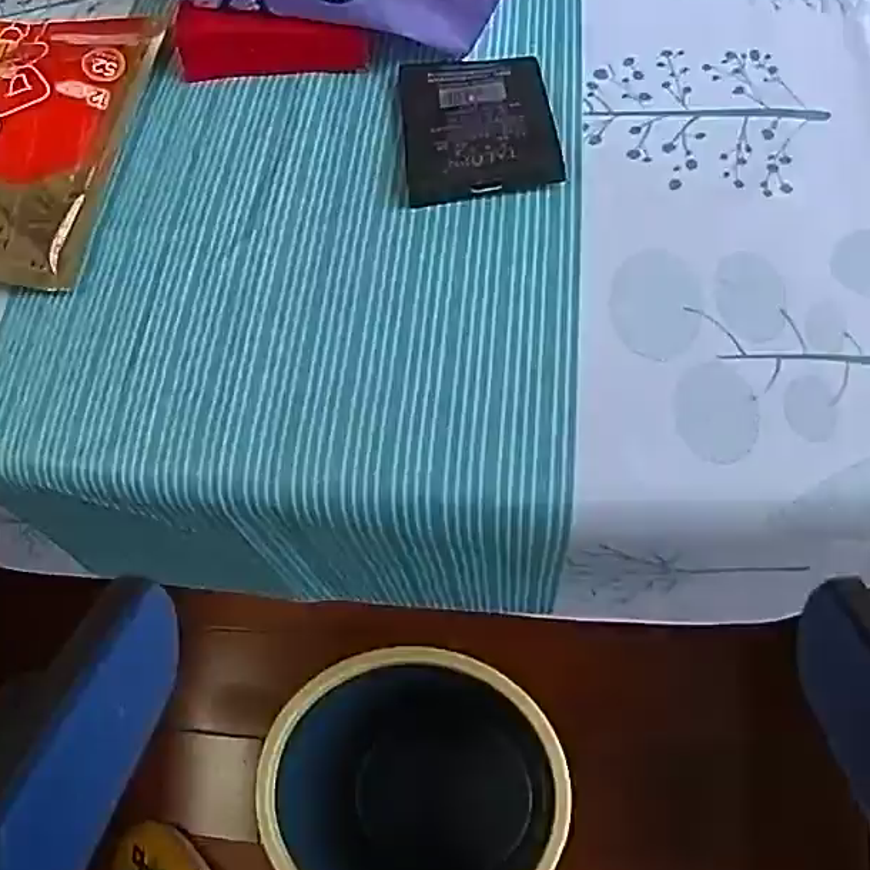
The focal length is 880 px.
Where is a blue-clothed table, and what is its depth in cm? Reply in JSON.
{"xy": [772, 362], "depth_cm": 26.1}
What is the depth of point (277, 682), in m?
0.86
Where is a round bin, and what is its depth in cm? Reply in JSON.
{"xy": [415, 790], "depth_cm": 76.7}
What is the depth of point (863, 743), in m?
0.09
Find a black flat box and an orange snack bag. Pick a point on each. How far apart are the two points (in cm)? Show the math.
Black flat box: pixel (482, 130), depth ≈ 30.1 cm
Orange snack bag: pixel (23, 141), depth ≈ 29.5 cm
Offset in the image plane ≈ 17.6 cm
Depth offset = 30.1 - 29.5 = 0.6 cm
Distance = √(offset in the image plane² + depth offset²) = √(17.6² + 0.6²) = 17.6 cm
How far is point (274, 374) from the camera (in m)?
0.27
